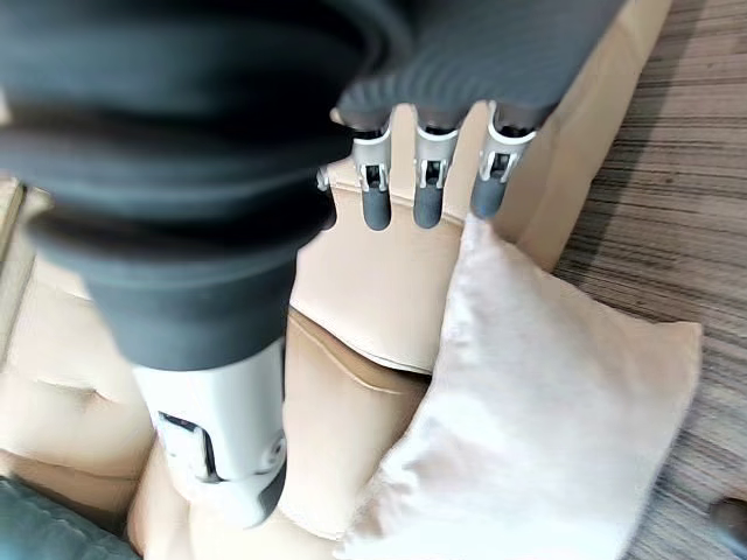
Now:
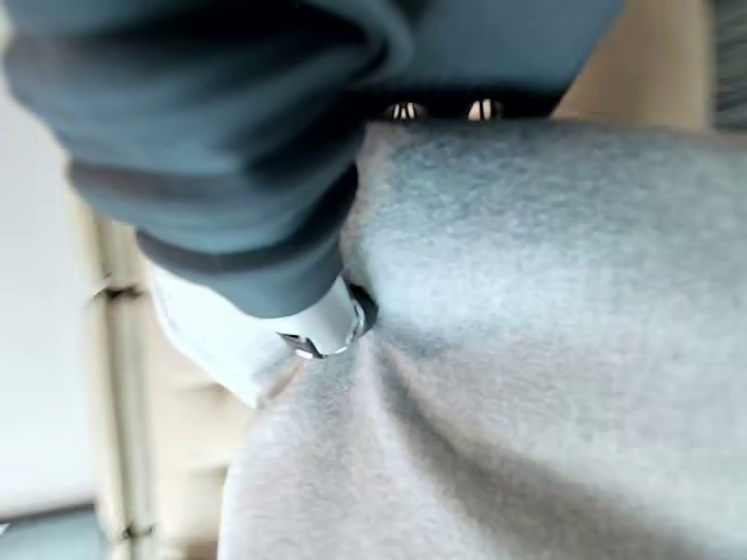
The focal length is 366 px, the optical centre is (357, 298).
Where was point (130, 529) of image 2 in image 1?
out of view
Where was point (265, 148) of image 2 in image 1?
on the gripper
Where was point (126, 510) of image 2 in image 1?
out of view
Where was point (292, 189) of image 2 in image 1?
on the gripper
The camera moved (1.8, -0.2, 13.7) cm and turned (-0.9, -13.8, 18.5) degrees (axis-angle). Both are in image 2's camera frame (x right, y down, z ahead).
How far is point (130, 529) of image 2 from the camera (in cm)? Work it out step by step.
Same point in image 1: out of view, so can't triangulate
Depth ~ 83.0 cm
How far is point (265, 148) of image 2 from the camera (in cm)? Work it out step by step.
Same point in image 1: it moves with the camera, so can't triangulate
Depth ~ 4.7 cm
